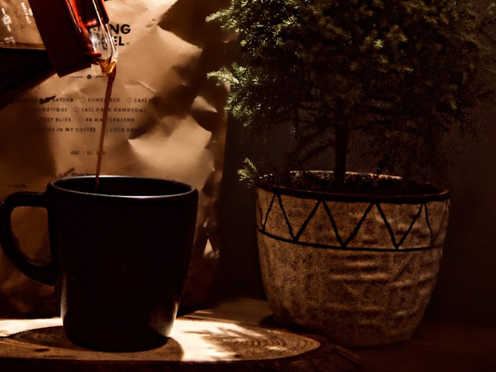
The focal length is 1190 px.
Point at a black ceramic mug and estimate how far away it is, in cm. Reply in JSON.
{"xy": [111, 255], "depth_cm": 66.0}
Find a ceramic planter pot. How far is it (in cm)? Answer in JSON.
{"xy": [350, 257], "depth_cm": 69.7}
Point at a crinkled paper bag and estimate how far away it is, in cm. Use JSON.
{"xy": [144, 86], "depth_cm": 78.2}
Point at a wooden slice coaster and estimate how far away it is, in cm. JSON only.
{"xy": [165, 362], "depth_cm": 64.6}
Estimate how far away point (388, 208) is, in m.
0.698
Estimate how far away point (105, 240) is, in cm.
66.1
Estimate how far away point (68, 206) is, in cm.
66.9
